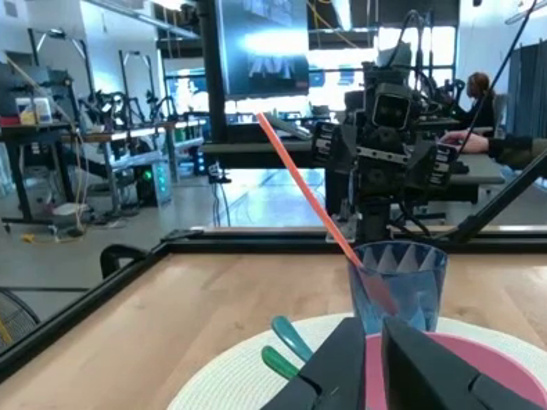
left/right shift for the teal handle near (x=274, y=360): 4.3 cm to the left
fingertip plane to the spoon near (x=284, y=330): 17.4 cm
gripper approach offset of the teal handle near (x=274, y=360): 14.2 cm
Fingers up or down in cam image for the teal handle near (x=274, y=360): down
the spoon near (x=284, y=330) left-right relation to gripper: left
